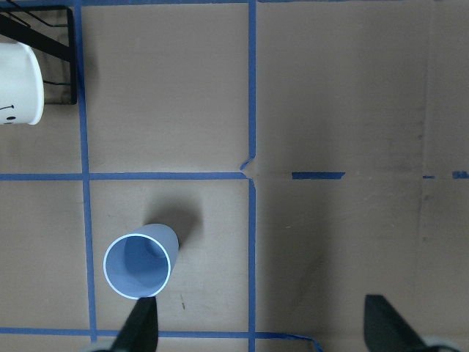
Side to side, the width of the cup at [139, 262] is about 9.9cm.
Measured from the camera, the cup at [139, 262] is 46.8cm away.
